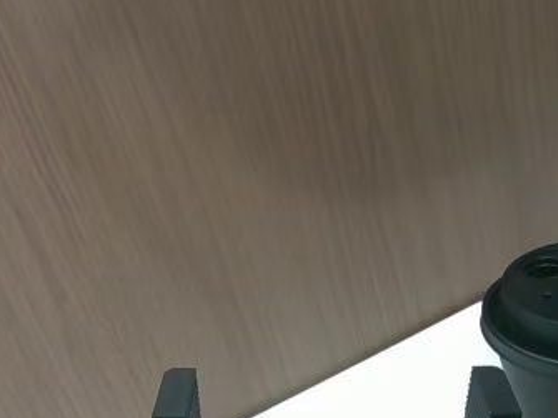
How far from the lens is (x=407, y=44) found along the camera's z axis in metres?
0.403

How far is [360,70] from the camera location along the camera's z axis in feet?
1.298

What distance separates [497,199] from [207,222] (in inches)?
8.42

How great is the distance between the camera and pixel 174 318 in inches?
15.29

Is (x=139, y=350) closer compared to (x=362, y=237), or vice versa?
(x=139, y=350)

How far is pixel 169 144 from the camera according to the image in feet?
1.187

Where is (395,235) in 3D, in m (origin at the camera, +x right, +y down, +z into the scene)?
(0.078, 0.018, 0.437)

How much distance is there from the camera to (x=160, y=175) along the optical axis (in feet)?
1.196

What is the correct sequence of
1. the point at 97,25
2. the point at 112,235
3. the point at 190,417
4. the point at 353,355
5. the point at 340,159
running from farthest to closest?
the point at 353,355 → the point at 340,159 → the point at 112,235 → the point at 97,25 → the point at 190,417

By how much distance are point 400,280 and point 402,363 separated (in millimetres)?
57

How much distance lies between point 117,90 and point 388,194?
181 mm

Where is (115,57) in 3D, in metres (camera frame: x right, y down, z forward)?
(-0.082, -0.076, 0.340)

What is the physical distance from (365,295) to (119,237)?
17.0 cm

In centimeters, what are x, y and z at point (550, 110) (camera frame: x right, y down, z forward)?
(19.2, -6.9, 46.0)

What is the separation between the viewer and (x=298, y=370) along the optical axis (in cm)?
43.3

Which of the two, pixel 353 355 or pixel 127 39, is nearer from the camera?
pixel 127 39

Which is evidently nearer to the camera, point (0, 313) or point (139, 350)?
point (0, 313)

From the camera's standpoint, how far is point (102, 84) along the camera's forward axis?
341 millimetres

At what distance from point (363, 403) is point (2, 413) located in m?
0.213

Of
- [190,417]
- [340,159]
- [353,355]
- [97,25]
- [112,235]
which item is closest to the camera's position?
[190,417]

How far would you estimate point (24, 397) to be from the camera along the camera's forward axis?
0.365m

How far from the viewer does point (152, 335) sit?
0.386m

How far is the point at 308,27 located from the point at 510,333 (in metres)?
0.207
